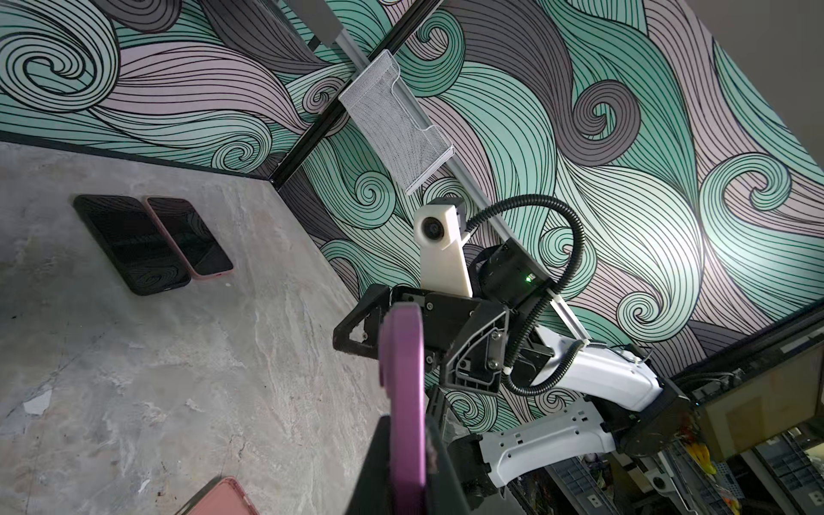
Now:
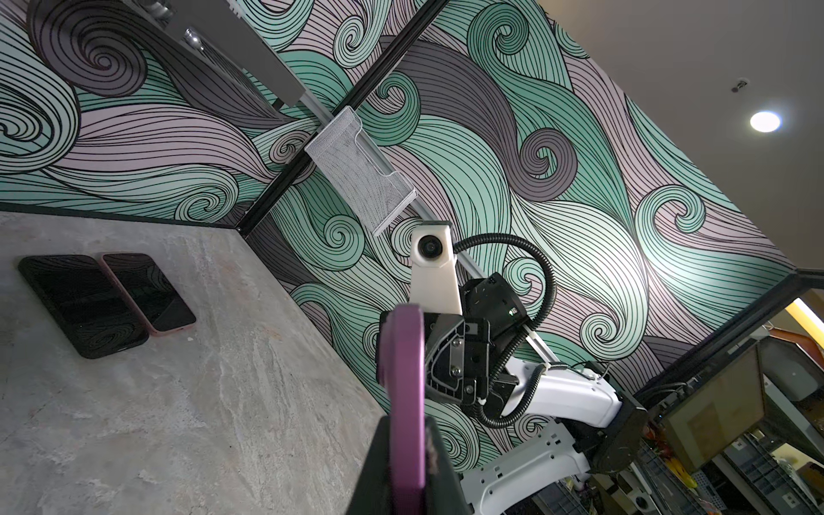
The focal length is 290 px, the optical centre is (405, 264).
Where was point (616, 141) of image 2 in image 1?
[692, 98]
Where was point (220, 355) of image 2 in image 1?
[255, 302]
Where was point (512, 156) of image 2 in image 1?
[564, 113]
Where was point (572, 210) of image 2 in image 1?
[626, 177]
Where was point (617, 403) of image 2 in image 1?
[657, 389]
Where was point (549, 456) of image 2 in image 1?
[573, 431]
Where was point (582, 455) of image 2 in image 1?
[609, 435]
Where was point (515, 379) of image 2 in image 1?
[551, 351]
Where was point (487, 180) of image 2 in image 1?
[533, 138]
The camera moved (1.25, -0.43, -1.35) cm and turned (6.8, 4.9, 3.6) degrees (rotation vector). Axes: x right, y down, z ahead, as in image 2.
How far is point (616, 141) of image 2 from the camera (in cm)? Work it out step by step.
Match in image 1: (692, 98)
Lens distortion: small, but non-square pixels can throw off triangulation
Depth ≈ 68.9 cm
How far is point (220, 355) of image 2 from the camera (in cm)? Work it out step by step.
Match in image 1: (255, 302)
Lens distortion: small
With the camera's turn undone = (255, 302) rotated by (-6.8, -4.9, -3.6) degrees = (222, 352)
Disparity in y = 352 − 355 = -3 px, too small to triangulate
Depth ≈ 48.7 cm
